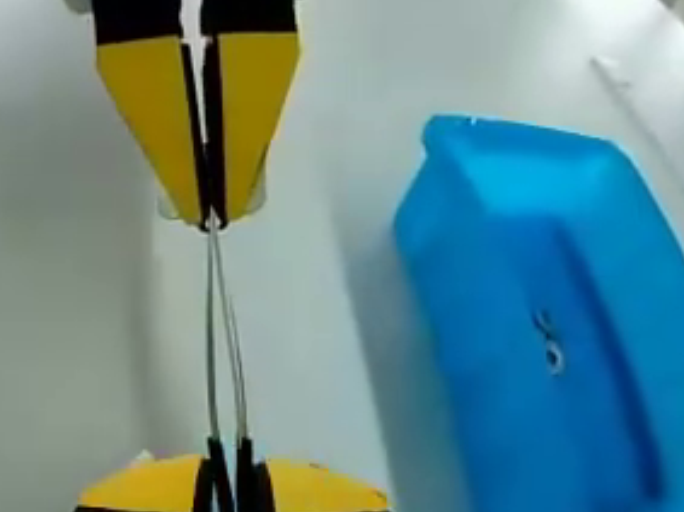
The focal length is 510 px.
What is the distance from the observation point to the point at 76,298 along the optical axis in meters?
0.15

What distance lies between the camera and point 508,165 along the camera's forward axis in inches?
8.20

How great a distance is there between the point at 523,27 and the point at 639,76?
0.16 m

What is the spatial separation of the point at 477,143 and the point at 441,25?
0.659 ft

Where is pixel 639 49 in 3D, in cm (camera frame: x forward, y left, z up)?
(51.4, -37.9, 23.8)

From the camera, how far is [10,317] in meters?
0.14

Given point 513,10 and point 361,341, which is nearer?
point 361,341

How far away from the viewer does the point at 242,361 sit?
16.1 cm

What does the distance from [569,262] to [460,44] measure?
183mm

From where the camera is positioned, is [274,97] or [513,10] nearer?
[274,97]

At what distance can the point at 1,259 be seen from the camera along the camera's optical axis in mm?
149

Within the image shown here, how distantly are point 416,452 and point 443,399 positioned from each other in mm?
23

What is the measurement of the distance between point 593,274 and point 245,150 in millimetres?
194

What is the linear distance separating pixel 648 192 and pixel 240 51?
0.20 metres

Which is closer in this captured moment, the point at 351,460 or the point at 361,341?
the point at 351,460

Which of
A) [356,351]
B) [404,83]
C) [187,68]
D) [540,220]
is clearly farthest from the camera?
[404,83]

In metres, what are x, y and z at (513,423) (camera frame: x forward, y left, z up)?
(0.143, -0.054, -0.050)

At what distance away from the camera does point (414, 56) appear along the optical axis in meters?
0.31

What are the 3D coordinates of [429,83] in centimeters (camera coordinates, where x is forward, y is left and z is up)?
(29.2, -5.5, 10.2)

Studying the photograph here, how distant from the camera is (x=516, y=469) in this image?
0.14 meters

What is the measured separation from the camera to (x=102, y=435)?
0.433 feet

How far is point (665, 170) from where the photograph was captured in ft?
1.14

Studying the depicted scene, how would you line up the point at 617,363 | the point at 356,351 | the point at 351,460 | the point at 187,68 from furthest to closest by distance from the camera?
the point at 617,363
the point at 356,351
the point at 351,460
the point at 187,68
